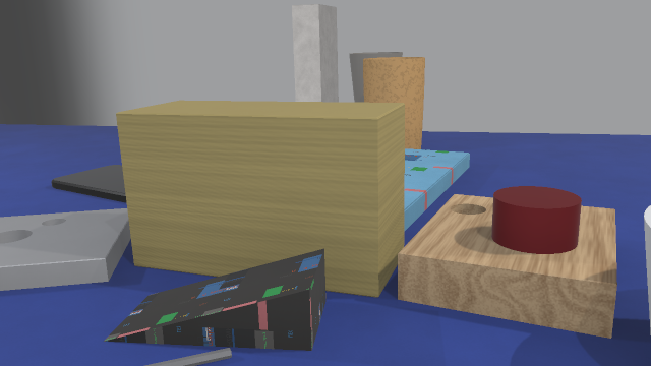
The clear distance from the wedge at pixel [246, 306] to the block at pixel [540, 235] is 37 millimeters.
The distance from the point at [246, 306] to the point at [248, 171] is 81 millimeters.
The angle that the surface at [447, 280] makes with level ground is 90 degrees.
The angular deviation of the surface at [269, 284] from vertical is 73 degrees.
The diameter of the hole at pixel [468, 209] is 22 millimeters.
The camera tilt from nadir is 76 degrees.
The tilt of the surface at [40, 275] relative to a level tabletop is 90 degrees.
